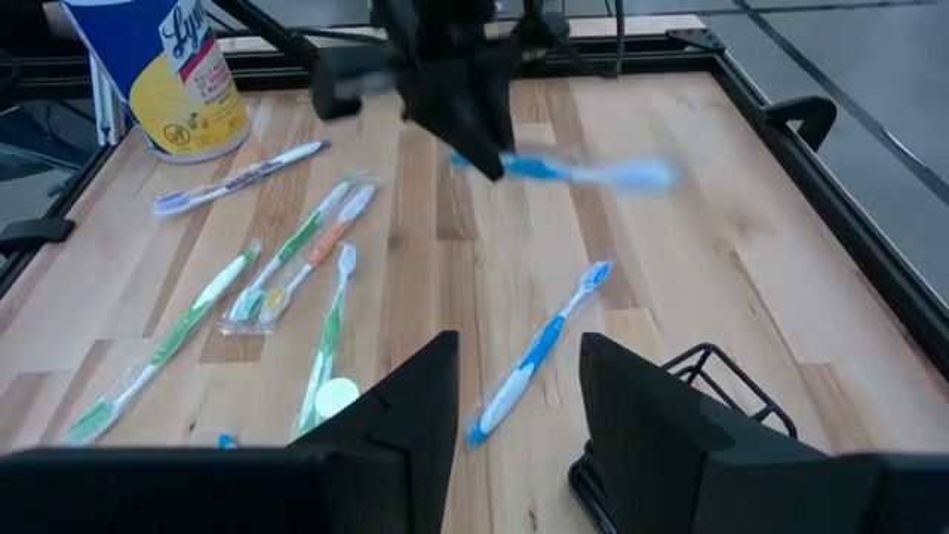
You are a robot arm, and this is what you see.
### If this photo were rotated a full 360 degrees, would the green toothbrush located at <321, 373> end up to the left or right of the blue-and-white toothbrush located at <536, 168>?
Left

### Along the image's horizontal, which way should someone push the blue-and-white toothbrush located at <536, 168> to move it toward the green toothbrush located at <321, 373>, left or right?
Left

